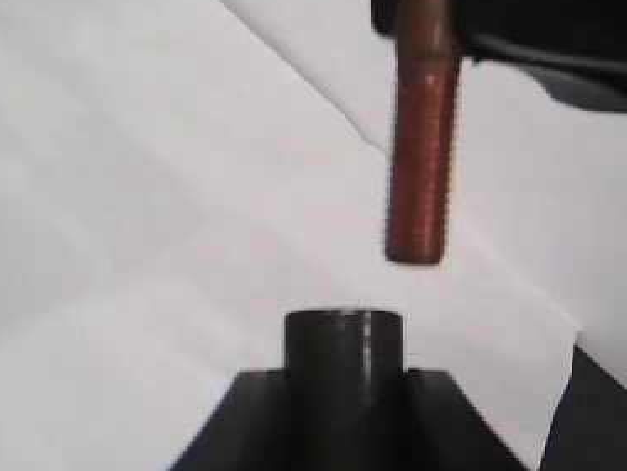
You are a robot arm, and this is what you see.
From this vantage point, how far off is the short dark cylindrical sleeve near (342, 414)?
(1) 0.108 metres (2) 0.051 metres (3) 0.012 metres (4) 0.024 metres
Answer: (1) 0.108 metres
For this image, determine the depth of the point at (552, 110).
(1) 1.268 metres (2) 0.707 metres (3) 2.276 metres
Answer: (2) 0.707 metres
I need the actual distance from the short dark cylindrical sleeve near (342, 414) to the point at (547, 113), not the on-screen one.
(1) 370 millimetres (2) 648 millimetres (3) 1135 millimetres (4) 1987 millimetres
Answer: (2) 648 millimetres
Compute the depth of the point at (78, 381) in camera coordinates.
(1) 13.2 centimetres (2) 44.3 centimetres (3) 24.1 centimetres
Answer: (2) 44.3 centimetres
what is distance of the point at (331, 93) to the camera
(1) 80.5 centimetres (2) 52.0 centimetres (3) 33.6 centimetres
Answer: (1) 80.5 centimetres
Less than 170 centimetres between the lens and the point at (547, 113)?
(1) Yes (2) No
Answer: (1) Yes
